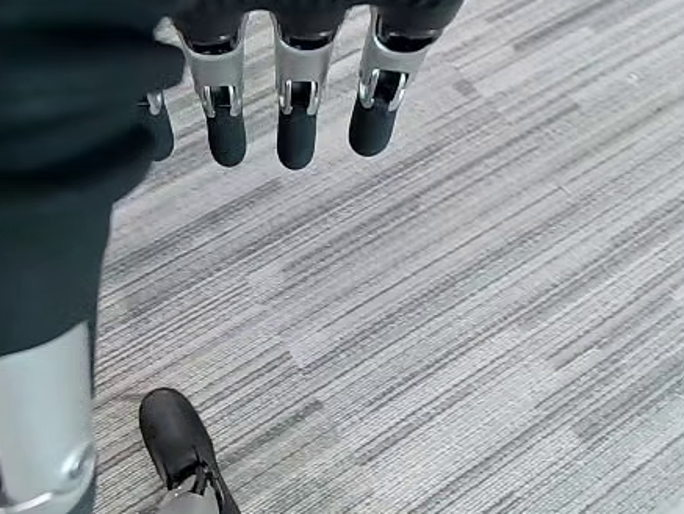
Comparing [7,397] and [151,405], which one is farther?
[151,405]

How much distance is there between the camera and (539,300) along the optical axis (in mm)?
668

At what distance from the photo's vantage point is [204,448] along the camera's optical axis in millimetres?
512

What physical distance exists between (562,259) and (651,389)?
0.583ft

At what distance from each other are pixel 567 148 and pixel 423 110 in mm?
205

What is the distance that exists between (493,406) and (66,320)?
594 millimetres

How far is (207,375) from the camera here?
0.56m

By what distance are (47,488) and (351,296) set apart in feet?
1.77

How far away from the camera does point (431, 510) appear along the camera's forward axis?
0.55 m

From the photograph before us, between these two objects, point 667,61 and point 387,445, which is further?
point 667,61

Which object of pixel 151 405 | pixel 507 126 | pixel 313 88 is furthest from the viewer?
pixel 507 126

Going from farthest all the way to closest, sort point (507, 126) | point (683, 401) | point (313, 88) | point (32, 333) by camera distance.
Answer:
1. point (507, 126)
2. point (683, 401)
3. point (313, 88)
4. point (32, 333)

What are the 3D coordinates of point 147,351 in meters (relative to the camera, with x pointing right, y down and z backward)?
(-0.233, 0.115, -0.564)

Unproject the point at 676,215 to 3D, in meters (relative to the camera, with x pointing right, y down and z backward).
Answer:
(0.435, -0.053, -0.745)

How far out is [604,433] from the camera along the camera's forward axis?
617 mm

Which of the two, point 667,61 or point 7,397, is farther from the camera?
point 667,61

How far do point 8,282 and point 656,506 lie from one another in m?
0.70

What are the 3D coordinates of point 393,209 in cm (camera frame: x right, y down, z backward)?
(6.7, -6.4, -69.4)

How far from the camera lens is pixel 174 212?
0.65 meters

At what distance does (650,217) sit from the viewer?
0.74 m

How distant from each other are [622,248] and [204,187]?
55.3 centimetres

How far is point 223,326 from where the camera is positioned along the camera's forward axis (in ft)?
1.94

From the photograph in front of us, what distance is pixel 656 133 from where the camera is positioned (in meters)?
0.80
